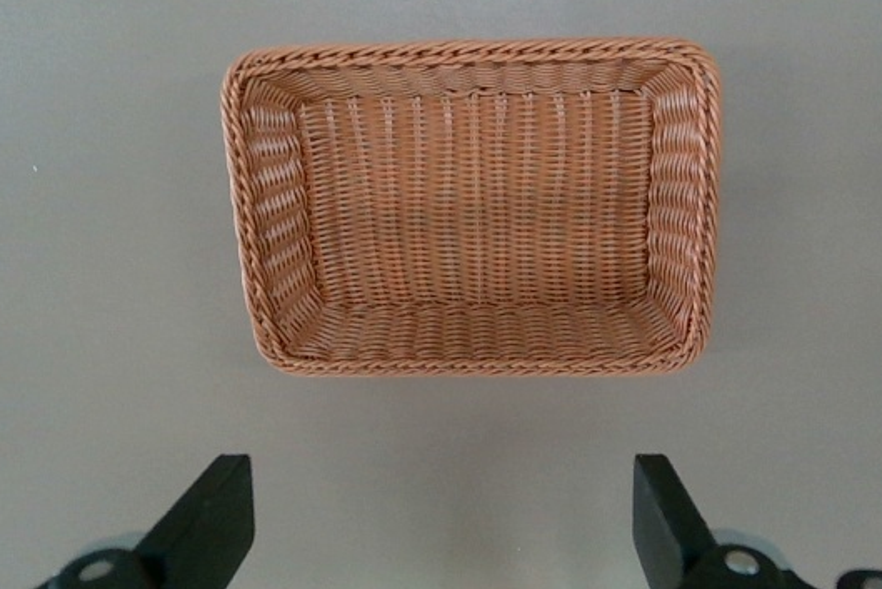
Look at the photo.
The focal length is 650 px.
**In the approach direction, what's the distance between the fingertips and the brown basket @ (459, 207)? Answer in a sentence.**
Only counting the approach direction, the brown basket @ (459, 207) is forward of the fingertip plane by 36.0 cm.

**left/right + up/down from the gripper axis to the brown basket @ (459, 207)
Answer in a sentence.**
To center the brown basket @ (459, 207) on the tool axis, the gripper moves 1.1 cm to the left and 4.4 cm up.

